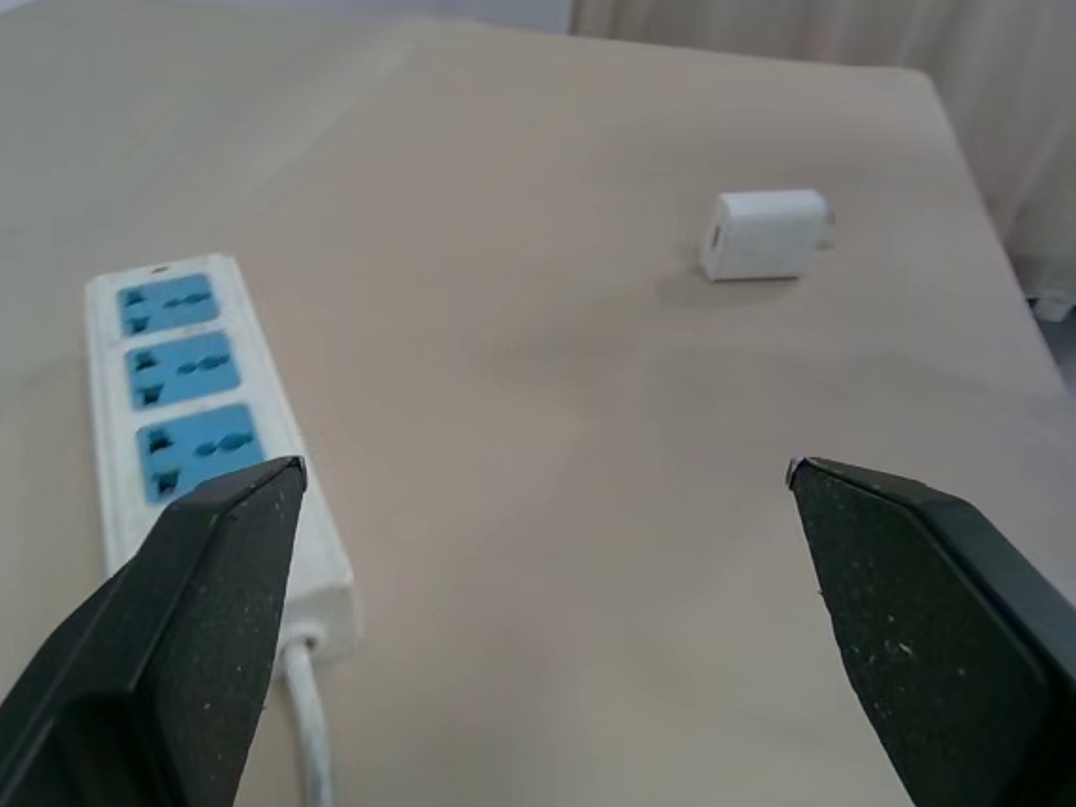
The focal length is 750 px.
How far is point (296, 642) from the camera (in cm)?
19.1
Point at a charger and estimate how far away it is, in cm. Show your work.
Position in the image: (764, 234)
Opposite edges: (705, 237), (827, 232)
Size in pixels = sqrt((827 - 705)^2 + (237 - 232)^2) = 122 px
Actual size ≈ 5.5 cm
Depth = focal length * actual size / size in pixels = 750 * 5.5 / 122 = 33.8 cm
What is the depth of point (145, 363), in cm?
24.0
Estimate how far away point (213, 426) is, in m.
0.22
